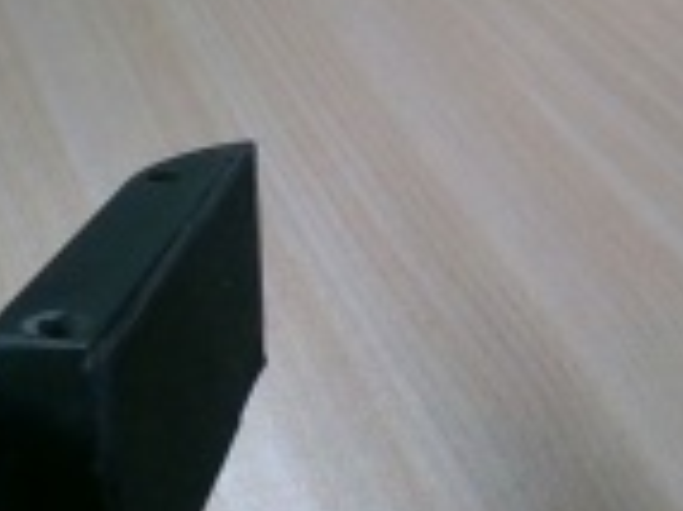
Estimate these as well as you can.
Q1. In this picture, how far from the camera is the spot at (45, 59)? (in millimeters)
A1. 230 mm, roughly.

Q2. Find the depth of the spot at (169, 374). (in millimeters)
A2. It's about 78 mm away.

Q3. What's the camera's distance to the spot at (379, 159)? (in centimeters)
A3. It's about 18.9 cm away.

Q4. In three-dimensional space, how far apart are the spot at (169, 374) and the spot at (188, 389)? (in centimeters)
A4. Estimated: 0.4 cm.

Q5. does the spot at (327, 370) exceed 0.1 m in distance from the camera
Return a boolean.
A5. True

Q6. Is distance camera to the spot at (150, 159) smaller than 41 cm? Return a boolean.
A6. True

